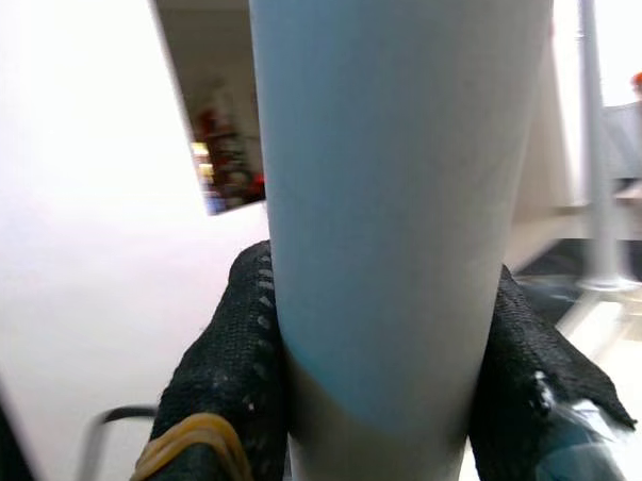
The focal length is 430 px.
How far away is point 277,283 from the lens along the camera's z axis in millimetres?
62

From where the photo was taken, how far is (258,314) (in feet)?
0.210

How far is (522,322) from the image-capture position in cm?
6.4

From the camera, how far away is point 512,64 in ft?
0.173

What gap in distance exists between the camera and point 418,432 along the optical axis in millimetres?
62

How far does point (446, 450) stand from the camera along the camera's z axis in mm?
67

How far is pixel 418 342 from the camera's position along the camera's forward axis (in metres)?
0.055

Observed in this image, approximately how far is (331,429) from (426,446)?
1.4cm

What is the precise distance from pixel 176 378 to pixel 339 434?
2.5 centimetres

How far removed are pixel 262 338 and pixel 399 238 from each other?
0.025 meters

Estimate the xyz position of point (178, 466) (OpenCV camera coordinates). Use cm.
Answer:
(-1.8, 2.9, 5.5)

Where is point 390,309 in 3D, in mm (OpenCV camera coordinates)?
(9, 9, 53)

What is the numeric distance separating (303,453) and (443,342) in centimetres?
3.3

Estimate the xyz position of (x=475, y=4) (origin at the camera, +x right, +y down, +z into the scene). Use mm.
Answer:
(18, -27, 49)

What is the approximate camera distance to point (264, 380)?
5.8 cm

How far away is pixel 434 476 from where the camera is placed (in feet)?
0.226

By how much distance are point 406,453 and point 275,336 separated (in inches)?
1.03
